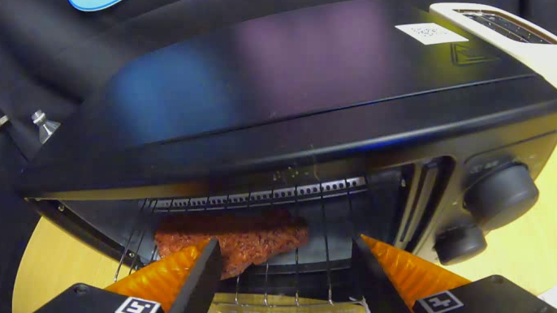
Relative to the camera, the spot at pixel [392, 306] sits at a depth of 7.7 centimetres.
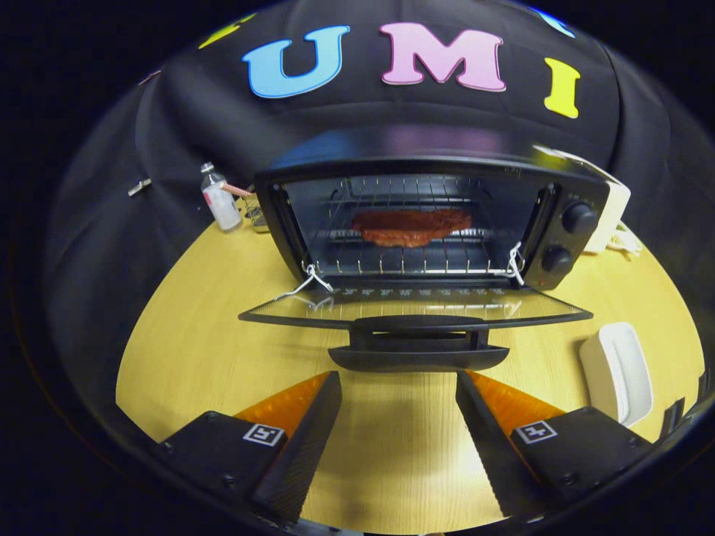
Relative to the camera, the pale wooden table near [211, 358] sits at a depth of 27.1 centimetres.
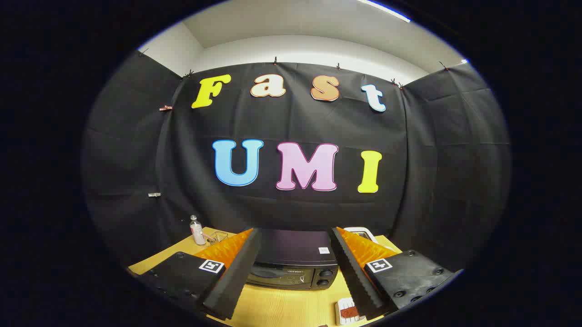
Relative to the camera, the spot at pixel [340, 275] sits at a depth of 42.0 centimetres.
